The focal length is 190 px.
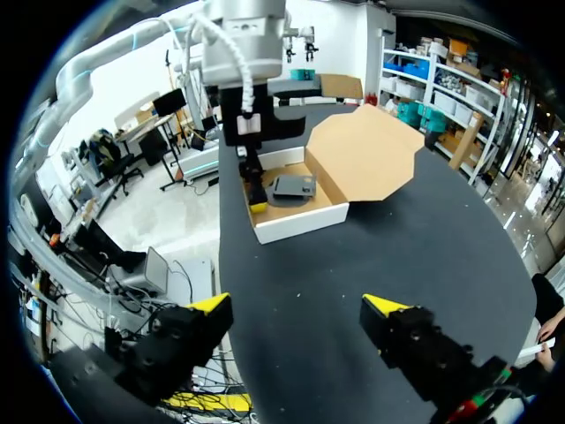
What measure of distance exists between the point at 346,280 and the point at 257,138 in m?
0.221

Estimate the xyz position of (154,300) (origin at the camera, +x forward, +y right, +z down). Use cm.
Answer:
(76.7, -80.8, 42.2)

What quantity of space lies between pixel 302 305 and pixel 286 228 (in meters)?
0.110

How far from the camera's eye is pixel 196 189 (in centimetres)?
162.7

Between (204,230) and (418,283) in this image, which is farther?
(204,230)

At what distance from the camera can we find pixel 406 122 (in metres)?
2.024

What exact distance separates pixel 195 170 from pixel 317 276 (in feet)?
5.864

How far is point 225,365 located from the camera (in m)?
0.673

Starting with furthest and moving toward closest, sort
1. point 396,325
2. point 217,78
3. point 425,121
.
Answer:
point 425,121 → point 217,78 → point 396,325

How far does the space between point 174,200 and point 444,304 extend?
6.593 feet

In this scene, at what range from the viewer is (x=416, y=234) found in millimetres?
279

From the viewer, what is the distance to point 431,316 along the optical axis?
0.060 m

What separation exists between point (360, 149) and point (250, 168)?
0.196m

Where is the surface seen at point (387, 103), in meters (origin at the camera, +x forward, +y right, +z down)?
(2.631, 1.745, -2.341)

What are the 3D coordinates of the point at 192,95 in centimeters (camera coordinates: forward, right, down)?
(128.1, -101.7, -129.9)

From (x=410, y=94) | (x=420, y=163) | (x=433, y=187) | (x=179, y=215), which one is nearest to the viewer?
(x=433, y=187)

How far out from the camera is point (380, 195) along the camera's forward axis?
24.0 centimetres

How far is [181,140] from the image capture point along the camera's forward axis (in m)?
2.329

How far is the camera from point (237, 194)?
0.359 metres

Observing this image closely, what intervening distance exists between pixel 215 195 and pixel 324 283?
1.552 metres

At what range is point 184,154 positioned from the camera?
154.2 centimetres

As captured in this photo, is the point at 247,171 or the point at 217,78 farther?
the point at 247,171
